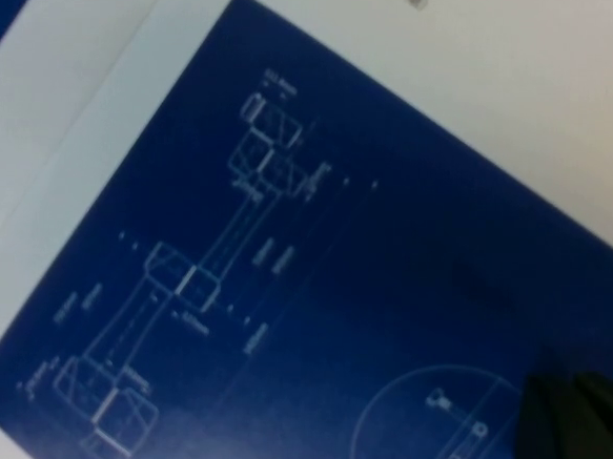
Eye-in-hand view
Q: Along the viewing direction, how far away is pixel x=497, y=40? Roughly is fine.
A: Looks like 12 centimeters.
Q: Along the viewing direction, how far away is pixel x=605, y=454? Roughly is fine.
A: Looks like 9 centimeters.
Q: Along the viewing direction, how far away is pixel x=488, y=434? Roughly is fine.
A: Looks like 11 centimeters.
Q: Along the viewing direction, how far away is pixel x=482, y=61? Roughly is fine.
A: Looks like 12 centimeters.
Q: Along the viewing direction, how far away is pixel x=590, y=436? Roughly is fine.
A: Looks like 9 centimeters.
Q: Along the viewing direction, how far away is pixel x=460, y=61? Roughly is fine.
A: Looks like 12 centimeters.
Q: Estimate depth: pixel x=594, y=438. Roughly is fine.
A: Estimated at 9 centimeters.
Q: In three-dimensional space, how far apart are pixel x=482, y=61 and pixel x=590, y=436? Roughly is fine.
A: About 7 centimeters.
